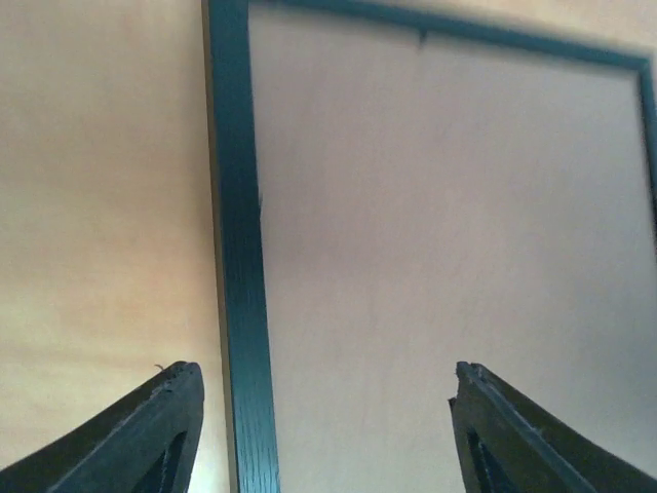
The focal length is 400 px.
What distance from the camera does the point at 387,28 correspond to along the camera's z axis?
0.820 feet

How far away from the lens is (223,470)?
191 millimetres

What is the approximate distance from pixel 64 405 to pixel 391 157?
0.671 feet

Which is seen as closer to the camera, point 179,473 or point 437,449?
point 179,473

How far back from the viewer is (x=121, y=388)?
0.179 meters

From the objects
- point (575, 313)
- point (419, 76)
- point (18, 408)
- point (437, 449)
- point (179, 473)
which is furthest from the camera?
point (575, 313)

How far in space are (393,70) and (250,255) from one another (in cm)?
14.7

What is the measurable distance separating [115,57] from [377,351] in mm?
197

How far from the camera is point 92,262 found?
180 millimetres

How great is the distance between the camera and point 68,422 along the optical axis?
0.170 metres

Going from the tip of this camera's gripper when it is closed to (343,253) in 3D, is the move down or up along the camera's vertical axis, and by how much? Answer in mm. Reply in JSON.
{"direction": "up", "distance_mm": 29}

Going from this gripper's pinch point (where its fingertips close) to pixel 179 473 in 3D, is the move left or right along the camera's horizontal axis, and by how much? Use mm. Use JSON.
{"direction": "left", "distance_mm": 32}

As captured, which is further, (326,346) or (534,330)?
(534,330)

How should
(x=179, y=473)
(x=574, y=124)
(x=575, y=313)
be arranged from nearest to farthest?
(x=179, y=473), (x=575, y=313), (x=574, y=124)

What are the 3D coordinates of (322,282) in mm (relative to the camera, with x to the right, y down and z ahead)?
(-1, 21, 211)

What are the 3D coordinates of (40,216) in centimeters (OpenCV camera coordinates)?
(-12.4, -1.2, 17.4)

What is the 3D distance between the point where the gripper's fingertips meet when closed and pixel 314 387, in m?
0.110

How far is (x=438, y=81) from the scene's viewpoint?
10.20 inches

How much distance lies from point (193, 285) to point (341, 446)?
0.109m

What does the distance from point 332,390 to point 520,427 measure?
146 mm

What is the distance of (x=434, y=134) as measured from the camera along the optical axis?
0.824 ft

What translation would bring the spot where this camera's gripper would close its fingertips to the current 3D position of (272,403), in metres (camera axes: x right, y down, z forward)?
(-0.026, 0.042, 0.095)

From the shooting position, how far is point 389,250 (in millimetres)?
226

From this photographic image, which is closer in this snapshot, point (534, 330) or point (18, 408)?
point (18, 408)

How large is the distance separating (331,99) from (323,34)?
1.56 inches

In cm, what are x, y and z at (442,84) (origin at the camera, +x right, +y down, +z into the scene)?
(7.7, -10.3, 26.0)

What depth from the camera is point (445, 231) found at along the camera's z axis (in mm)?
240
